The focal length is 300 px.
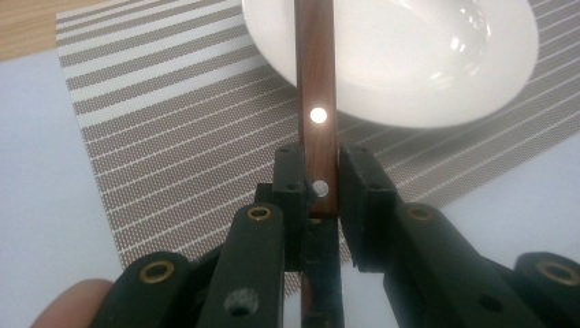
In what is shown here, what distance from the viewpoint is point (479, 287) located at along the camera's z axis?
0.052 m

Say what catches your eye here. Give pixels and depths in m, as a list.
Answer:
- white deep plate (423,62): 0.226 m

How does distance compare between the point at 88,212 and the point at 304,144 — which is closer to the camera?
the point at 304,144

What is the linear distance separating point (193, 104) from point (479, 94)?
0.192 meters

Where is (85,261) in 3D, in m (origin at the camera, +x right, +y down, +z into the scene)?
(-0.112, 0.054, 0.162)

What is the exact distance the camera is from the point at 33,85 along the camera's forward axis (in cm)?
20.6

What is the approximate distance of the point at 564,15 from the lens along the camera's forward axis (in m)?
0.270

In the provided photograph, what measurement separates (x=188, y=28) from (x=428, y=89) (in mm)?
190

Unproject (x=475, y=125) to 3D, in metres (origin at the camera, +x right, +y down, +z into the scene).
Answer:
(0.137, -0.028, 0.216)

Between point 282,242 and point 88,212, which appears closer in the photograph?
point 282,242

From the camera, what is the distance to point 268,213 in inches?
2.93

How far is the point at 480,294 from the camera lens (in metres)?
0.050

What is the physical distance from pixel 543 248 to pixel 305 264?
0.179m

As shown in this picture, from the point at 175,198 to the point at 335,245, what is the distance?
0.119 meters

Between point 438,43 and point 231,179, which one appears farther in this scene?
point 438,43

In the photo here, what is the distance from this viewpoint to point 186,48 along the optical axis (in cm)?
22.8

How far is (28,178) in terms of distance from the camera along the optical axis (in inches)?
7.05

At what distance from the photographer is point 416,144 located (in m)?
0.206
